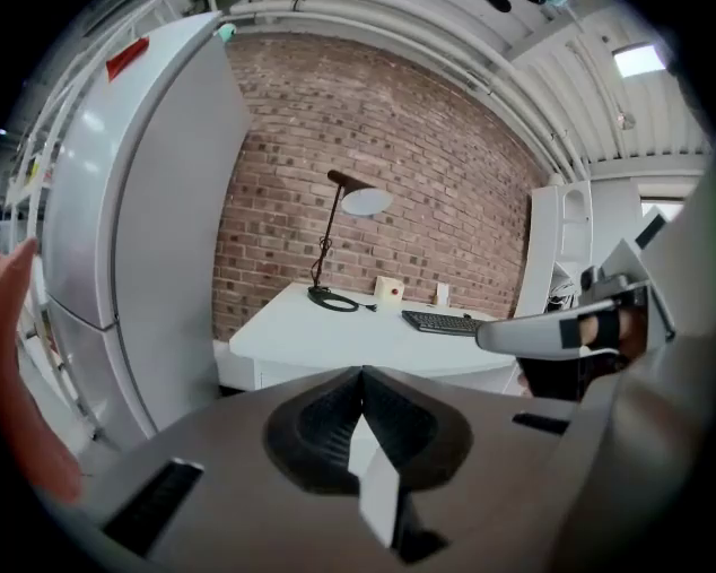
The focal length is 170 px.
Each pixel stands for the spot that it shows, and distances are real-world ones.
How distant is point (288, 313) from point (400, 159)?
3.017 feet

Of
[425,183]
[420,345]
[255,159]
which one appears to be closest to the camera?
[420,345]

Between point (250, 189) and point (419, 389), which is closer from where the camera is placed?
point (419, 389)

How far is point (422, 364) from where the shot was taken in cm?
27.6

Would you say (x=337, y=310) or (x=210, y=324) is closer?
(x=337, y=310)

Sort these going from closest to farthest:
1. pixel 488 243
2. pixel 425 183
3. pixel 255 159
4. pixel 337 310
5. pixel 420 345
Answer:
pixel 420 345, pixel 337 310, pixel 255 159, pixel 425 183, pixel 488 243

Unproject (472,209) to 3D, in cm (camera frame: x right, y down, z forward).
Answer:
(74.3, -49.9, 92.7)

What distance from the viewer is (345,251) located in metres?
0.798

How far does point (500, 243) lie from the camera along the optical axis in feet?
3.410

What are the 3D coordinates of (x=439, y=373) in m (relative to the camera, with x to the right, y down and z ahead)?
(0.153, 0.164, 0.281)

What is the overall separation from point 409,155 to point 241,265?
103.1 centimetres

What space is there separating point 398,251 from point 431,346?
1.943ft

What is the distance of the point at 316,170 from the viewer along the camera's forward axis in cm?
69.6

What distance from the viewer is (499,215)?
0.995 meters

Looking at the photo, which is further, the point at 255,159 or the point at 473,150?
the point at 473,150

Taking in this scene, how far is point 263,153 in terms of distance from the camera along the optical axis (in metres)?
0.621

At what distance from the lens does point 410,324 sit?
489 millimetres

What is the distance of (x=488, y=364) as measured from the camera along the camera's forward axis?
1.014 ft

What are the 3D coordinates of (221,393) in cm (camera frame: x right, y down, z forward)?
(-79.4, 62.8, 74.5)

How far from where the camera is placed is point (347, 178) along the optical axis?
1.673ft

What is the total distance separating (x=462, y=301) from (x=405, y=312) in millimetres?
721

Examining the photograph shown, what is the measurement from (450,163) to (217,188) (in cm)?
122.3

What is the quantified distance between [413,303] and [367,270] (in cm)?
29.1
